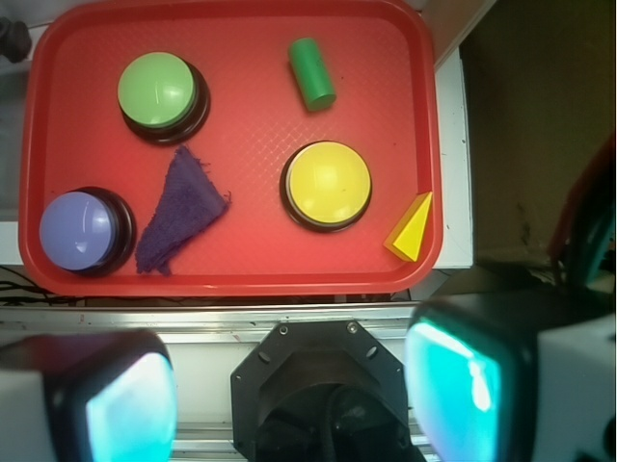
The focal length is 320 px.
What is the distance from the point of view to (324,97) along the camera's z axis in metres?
0.289

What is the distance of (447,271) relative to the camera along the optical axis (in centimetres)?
31.2

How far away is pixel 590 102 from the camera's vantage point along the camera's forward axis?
0.212 meters

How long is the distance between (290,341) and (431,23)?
33.6 cm

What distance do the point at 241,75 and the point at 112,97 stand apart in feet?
0.431

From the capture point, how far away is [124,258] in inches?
11.57

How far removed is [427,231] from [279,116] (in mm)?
181

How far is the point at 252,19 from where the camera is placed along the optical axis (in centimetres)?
31.5

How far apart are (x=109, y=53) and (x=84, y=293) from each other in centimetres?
24.2

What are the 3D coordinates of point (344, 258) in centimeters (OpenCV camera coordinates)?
(5.0, 2.2, 30.9)

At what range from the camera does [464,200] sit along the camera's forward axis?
0.314m

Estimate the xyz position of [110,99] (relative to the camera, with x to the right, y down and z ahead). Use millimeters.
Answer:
(-182, -136, 306)

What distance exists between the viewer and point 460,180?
12.43 inches

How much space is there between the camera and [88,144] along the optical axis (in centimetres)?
30.2

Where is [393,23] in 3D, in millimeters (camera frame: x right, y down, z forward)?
(106, -223, 319)

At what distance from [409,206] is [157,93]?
0.259 meters

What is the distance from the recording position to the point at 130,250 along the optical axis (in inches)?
11.68

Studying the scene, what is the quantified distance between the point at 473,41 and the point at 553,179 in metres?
0.173
